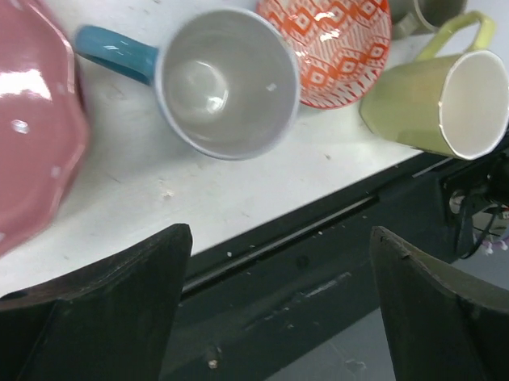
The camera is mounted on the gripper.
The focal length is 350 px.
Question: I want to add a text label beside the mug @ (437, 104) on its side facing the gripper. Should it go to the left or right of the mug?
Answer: left

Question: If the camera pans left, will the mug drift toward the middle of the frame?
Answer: no

